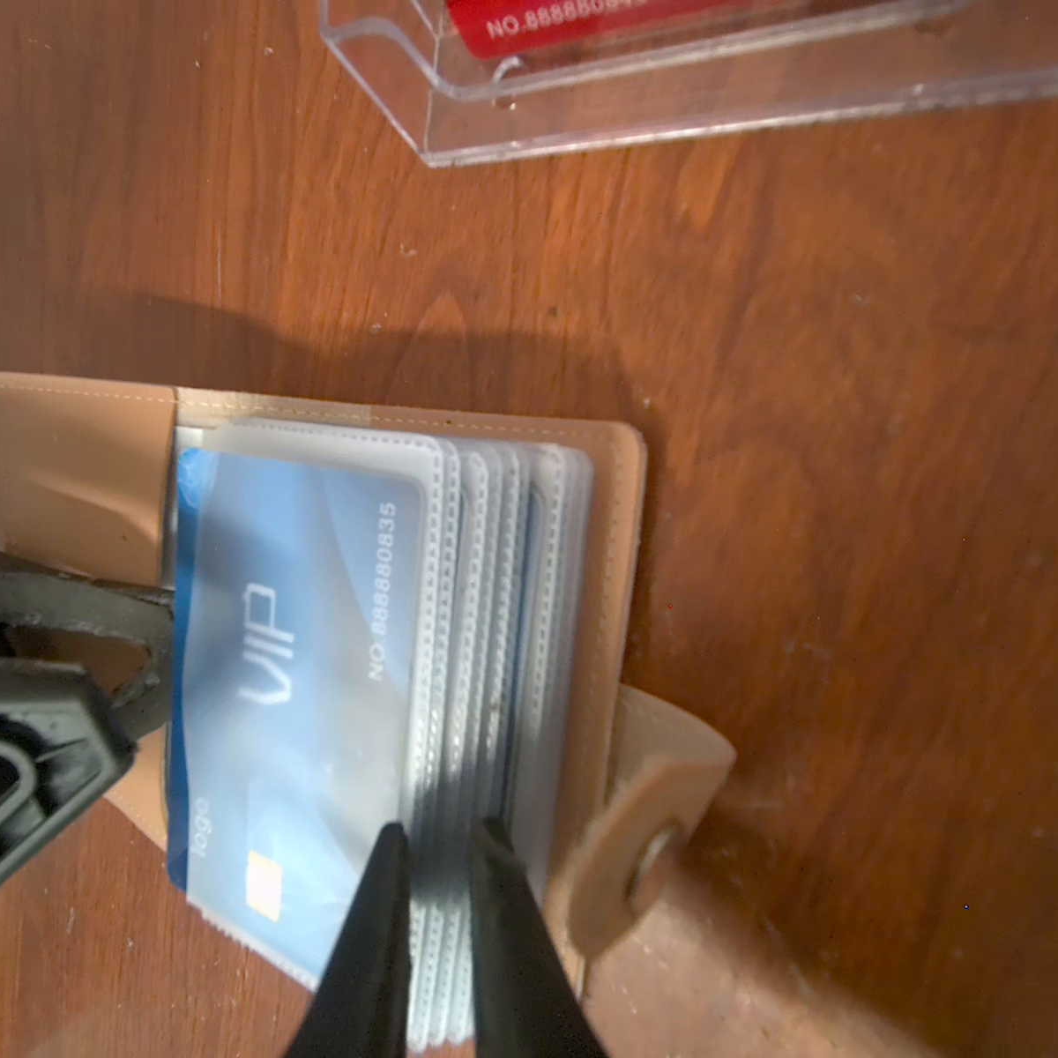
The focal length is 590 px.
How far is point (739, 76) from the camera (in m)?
0.086
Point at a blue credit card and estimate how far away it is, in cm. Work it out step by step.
Pixel: (295, 538)
Endpoints: (284, 970), (300, 464)
Span in the image = √((300 - 284)² + (970 - 464)²) = 506 px
True span ≈ 8.4 cm
Depth = focal length · true span / span in the image = 590 · 8.4 / 506 = 9.8 cm
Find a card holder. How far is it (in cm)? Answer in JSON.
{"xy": [84, 435], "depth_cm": 15.0}
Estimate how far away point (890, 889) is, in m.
0.082
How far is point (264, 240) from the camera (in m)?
0.143
